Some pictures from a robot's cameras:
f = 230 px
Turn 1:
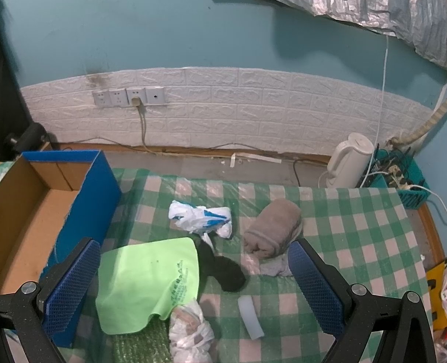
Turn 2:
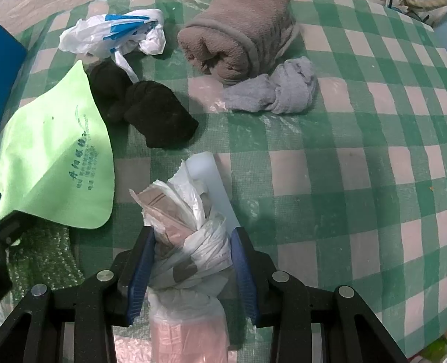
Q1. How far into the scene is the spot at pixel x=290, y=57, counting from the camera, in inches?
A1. Approximately 7 inches

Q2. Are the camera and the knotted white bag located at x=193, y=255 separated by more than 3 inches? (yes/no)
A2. Yes

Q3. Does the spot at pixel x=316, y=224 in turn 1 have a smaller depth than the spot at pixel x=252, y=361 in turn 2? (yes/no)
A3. No

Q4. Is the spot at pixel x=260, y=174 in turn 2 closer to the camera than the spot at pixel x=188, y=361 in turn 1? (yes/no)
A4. Yes

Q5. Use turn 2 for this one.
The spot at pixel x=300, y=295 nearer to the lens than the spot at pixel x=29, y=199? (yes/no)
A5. Yes

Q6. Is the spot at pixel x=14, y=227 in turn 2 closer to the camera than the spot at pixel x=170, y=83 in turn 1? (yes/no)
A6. Yes

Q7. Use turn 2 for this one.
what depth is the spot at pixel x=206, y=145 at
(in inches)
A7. Approximately 7 inches

